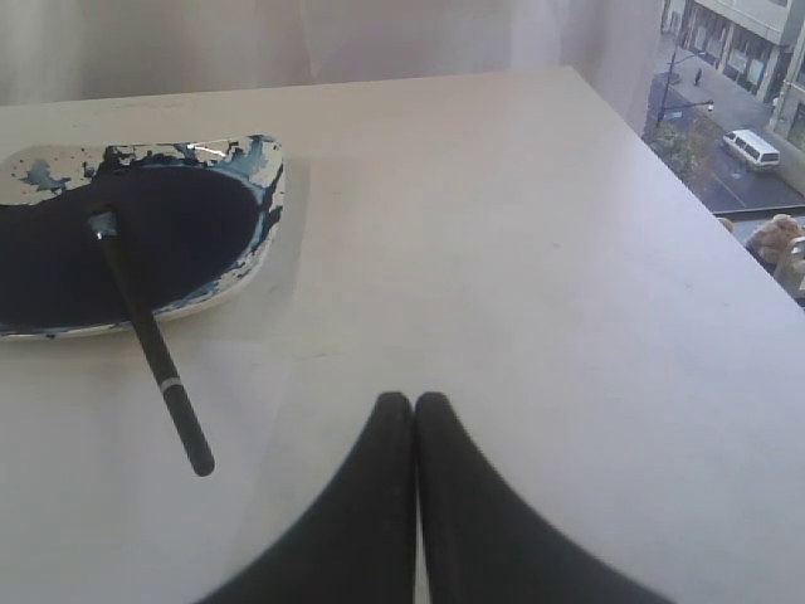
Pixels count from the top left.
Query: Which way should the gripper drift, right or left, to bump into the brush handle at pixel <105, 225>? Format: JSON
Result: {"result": "left"}
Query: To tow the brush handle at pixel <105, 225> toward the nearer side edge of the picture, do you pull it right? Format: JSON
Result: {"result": "no"}
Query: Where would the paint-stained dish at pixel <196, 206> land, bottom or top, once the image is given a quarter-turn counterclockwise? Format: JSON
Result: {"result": "bottom"}
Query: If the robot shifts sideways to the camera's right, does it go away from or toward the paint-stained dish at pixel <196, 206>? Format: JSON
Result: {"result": "away from"}
